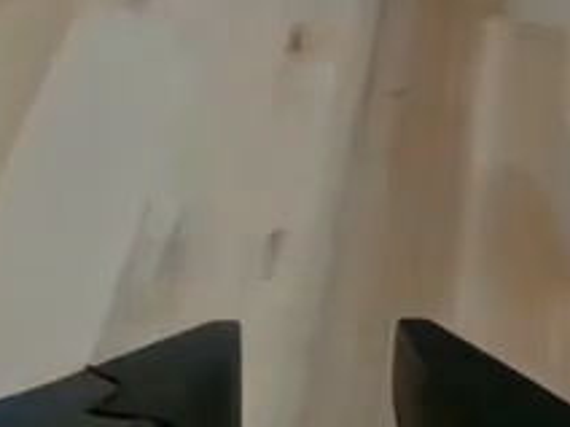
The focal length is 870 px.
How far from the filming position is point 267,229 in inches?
9.60

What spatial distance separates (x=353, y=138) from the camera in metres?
0.263

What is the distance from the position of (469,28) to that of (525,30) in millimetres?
19

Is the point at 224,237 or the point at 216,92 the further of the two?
the point at 216,92

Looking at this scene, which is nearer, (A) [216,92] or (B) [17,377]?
(B) [17,377]

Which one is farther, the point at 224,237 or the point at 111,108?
the point at 111,108

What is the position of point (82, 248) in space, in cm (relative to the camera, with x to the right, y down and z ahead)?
(-5.6, 1.0, 23.6)

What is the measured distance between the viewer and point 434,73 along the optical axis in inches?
11.00

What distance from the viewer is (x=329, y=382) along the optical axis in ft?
0.724

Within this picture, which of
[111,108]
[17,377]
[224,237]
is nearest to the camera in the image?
[17,377]

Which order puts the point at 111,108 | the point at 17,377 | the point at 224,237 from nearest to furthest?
the point at 17,377, the point at 224,237, the point at 111,108

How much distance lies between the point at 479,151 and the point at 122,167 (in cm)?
10.6

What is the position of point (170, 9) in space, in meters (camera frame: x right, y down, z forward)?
(-0.038, -0.068, 0.287)

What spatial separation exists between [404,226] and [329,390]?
0.054 m

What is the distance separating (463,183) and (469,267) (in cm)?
2.8

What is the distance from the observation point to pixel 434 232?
0.248m

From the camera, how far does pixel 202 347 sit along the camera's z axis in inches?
3.85

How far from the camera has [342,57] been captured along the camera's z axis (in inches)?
11.06

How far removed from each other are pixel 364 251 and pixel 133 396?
0.166 metres

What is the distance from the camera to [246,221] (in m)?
0.244

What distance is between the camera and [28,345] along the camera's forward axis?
0.219m

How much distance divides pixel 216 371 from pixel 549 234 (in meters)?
0.180

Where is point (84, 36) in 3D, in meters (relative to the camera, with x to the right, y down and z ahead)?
(-0.065, -0.057, 0.277)
